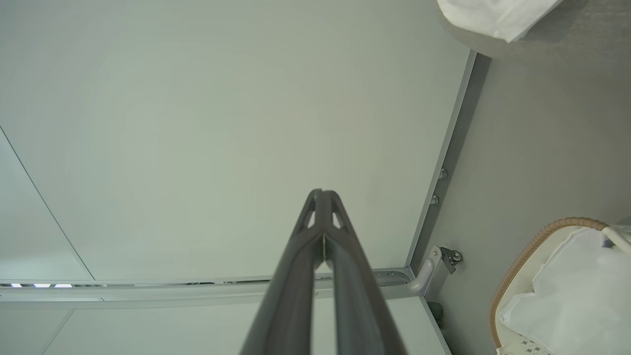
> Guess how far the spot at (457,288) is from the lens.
728 millimetres.
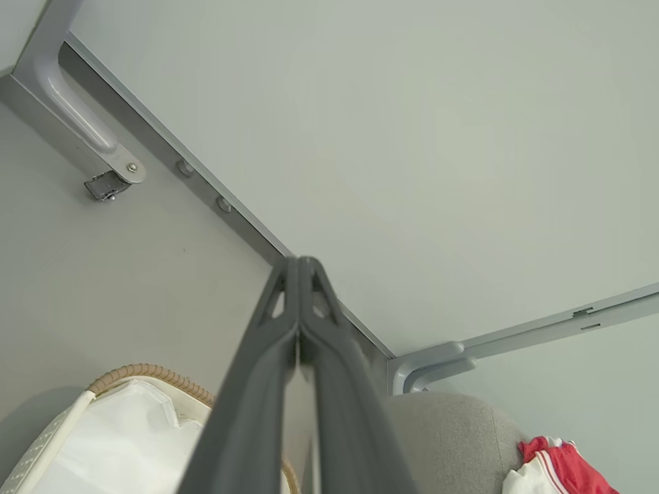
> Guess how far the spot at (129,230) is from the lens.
566 millimetres.
